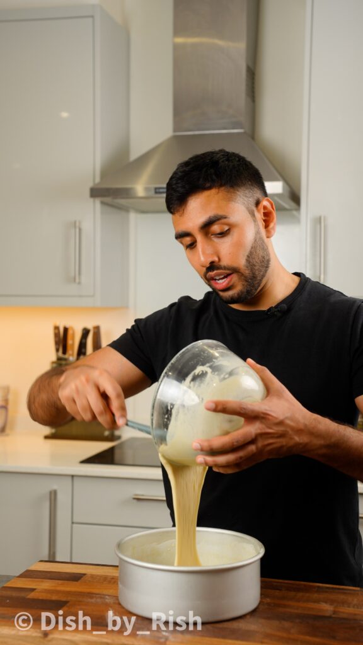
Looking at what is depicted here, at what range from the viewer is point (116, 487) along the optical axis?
2.39 meters

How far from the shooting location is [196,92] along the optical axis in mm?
2668

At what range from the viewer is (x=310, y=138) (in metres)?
2.51

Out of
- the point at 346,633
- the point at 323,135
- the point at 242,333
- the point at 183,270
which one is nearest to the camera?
the point at 346,633

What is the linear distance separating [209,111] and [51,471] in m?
1.40

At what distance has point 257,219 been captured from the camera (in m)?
1.55

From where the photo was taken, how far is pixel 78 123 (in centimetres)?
271

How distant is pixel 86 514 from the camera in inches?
94.9

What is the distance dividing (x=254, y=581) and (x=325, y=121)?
186 cm

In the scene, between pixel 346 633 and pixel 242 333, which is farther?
pixel 242 333

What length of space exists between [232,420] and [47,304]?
1796 millimetres

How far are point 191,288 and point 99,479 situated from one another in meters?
0.92

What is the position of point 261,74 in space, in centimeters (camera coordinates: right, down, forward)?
(31, -97, 284)

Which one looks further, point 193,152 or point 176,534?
point 193,152

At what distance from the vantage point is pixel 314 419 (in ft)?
3.79

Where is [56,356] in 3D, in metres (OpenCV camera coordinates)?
(-0.51, 0.14, 2.99)

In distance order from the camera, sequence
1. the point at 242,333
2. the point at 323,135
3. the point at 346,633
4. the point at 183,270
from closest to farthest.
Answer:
the point at 346,633, the point at 242,333, the point at 323,135, the point at 183,270

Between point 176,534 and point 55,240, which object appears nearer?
point 176,534

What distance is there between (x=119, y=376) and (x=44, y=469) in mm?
882

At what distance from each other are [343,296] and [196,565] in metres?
0.66

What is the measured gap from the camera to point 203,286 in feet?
9.70

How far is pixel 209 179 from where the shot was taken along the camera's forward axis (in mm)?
1488

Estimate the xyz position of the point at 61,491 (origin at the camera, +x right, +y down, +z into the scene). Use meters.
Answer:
(-0.40, 0.56, 2.43)
